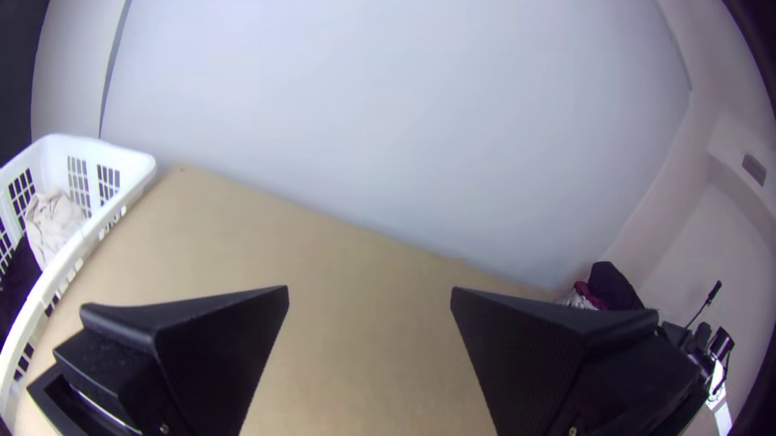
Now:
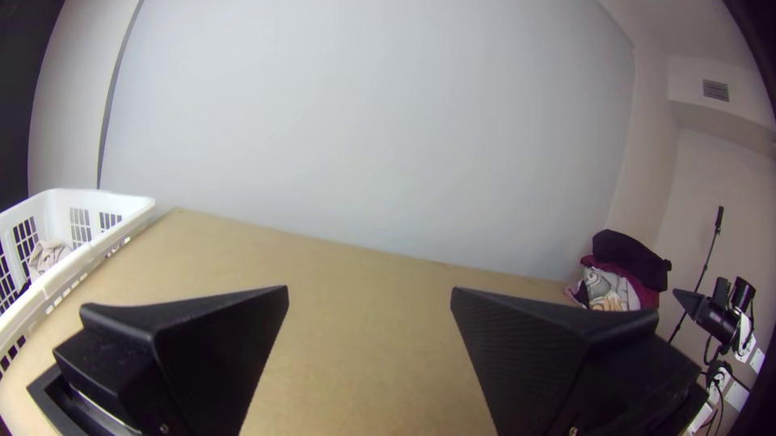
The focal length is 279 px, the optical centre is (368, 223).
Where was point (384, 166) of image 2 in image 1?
[408, 144]
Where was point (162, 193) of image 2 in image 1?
[168, 133]
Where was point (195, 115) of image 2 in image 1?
[211, 56]
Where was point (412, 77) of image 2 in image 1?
[462, 57]
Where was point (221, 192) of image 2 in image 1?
[230, 141]
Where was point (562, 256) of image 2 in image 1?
[559, 266]
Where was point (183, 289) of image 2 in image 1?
[181, 281]
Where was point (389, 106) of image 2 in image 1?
[428, 83]
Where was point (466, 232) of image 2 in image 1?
[474, 225]
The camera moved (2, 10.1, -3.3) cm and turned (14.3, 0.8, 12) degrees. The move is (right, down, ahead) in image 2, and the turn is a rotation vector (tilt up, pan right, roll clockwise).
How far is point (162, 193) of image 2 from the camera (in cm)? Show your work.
Match in image 1: (168, 133)
Lens distortion: too large to triangulate
Depth by eye ≈ 58.2 cm
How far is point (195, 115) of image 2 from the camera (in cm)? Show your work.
Match in image 1: (211, 56)
Lens distortion: too large to triangulate
Depth by eye ≈ 54.8 cm
